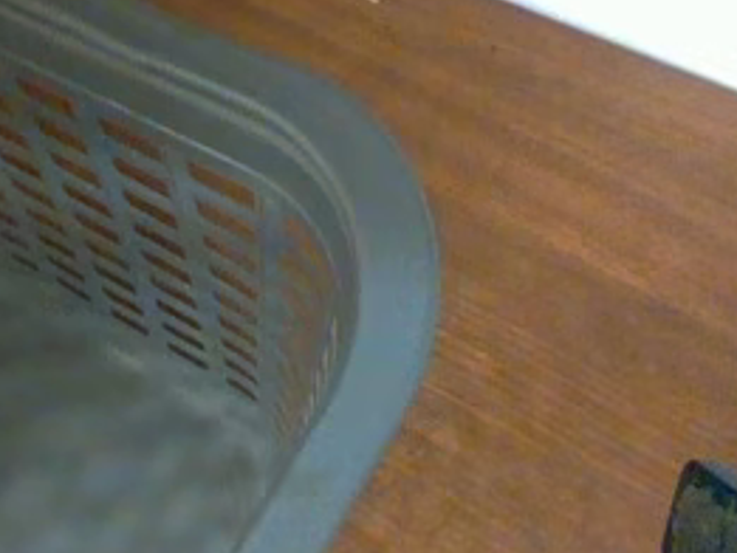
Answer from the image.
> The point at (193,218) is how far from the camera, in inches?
The point at (193,218) sits about 11.9 in away.
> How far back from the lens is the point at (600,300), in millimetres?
527 mm.
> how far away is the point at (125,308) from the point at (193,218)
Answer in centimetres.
Just about 17.4 cm.
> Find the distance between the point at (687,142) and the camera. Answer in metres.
0.567 m, roughly.
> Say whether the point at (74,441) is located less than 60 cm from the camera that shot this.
Yes
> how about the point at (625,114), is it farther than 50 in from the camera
No
